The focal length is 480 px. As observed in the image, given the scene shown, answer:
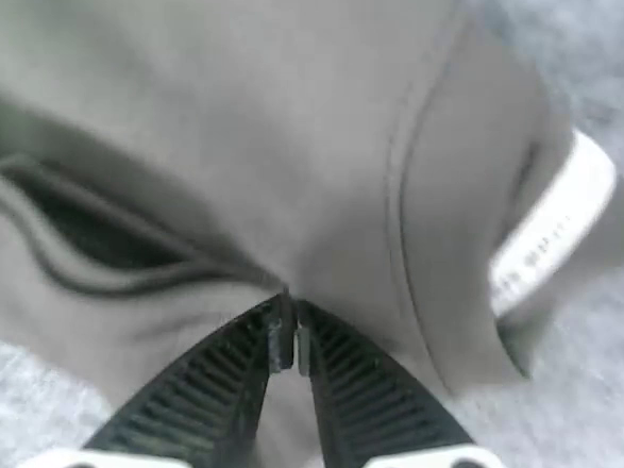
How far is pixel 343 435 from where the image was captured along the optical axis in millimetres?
84

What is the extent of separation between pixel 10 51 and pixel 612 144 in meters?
0.146

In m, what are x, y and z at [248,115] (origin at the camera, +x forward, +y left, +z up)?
(0.113, 0.015, 0.028)

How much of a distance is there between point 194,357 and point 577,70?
0.108 m

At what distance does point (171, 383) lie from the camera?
9.6 centimetres

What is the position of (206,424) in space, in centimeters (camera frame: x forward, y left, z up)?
(8.7, 1.9, -3.4)

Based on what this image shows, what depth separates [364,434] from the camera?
84 millimetres

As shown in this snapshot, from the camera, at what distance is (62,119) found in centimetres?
11.9

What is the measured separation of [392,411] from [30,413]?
0.151 metres

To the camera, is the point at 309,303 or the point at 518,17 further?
the point at 309,303

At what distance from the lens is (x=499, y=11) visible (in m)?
0.104

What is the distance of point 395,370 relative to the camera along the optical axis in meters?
0.101

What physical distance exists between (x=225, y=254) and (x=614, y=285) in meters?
0.111

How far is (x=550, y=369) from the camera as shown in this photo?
0.496 feet

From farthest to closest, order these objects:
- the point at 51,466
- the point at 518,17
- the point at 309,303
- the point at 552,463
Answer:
1. the point at 552,463
2. the point at 309,303
3. the point at 518,17
4. the point at 51,466

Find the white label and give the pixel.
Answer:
[550,234]

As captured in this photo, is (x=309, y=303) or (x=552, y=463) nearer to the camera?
(x=309, y=303)

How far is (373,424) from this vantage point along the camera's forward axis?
86 millimetres
